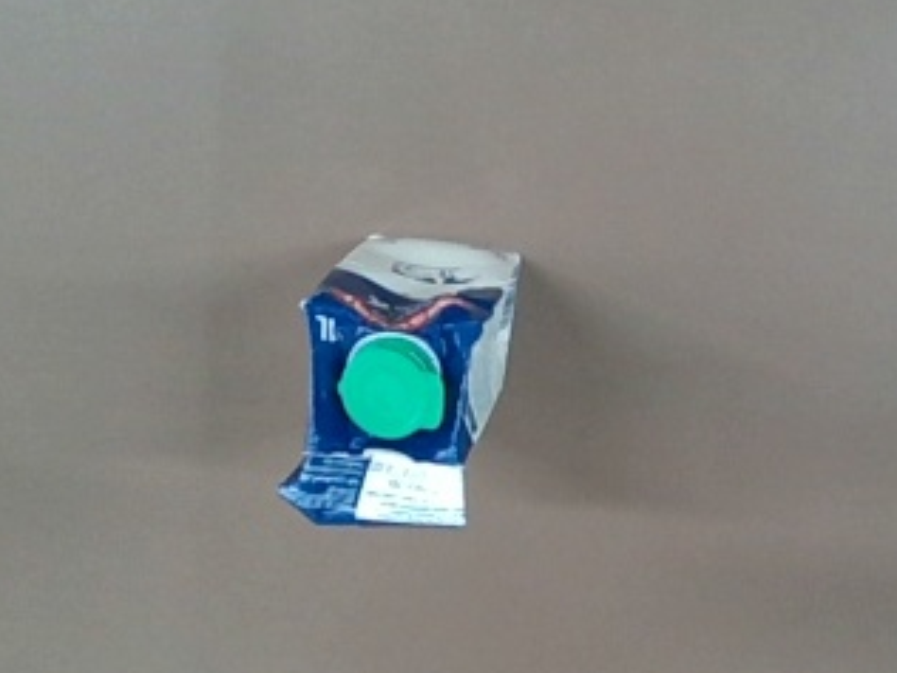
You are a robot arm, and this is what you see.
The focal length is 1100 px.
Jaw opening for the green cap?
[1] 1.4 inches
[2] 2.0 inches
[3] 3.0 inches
1
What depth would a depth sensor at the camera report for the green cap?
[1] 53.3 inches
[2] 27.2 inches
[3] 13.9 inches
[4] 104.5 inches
3
